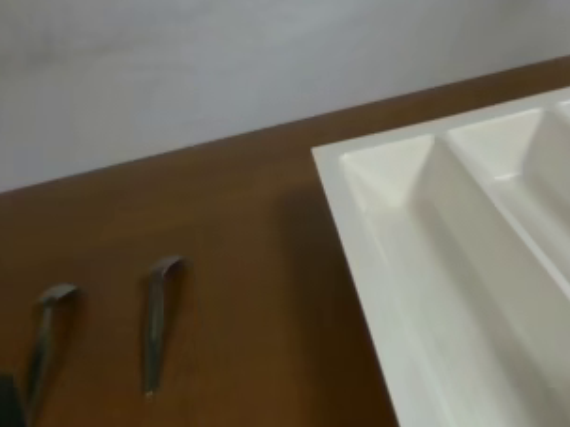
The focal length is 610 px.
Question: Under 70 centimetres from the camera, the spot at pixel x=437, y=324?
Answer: yes

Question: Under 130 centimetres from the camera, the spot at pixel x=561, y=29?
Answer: yes

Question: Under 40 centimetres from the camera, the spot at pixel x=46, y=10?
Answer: no

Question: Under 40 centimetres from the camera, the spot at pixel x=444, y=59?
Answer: no

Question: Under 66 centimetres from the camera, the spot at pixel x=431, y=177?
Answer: yes

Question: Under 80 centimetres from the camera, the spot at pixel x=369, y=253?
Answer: yes

